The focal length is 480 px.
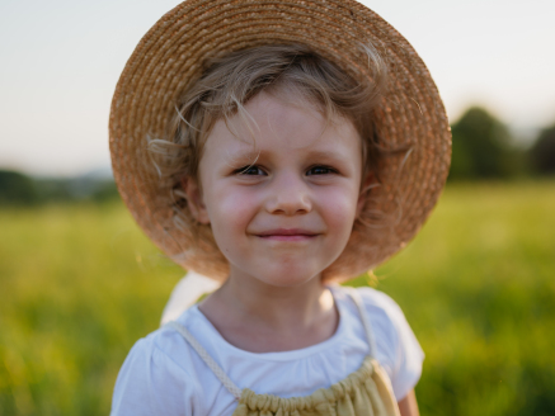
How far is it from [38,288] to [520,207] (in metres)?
6.43

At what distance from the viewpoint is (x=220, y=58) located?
152 cm

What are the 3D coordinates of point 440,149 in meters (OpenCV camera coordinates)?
(0.56, -0.20, 1.65)

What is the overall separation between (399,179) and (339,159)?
44 centimetres

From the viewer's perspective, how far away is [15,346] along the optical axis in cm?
299

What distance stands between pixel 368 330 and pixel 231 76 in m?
0.91

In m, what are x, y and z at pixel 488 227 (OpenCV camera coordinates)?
(2.58, 0.24, 5.79)

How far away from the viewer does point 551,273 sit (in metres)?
3.93

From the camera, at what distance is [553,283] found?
145 inches

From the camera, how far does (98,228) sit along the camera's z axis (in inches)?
236

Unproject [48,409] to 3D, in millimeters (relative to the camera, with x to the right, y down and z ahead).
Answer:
(-1105, 977, 2391)

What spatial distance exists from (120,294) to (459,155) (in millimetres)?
20709

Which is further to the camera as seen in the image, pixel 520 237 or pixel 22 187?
pixel 22 187

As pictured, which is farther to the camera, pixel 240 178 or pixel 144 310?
pixel 144 310

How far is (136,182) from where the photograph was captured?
1.68 m

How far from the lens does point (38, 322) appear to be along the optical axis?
3.67m

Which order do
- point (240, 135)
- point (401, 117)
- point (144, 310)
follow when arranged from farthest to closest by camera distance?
point (144, 310)
point (401, 117)
point (240, 135)

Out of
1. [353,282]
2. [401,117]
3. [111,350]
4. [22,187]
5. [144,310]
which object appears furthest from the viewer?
[22,187]

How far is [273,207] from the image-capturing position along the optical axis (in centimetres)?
126

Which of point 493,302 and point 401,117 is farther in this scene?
point 493,302

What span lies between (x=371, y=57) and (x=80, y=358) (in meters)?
2.56

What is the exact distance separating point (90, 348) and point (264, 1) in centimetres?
252

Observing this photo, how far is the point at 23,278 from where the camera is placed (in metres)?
4.28
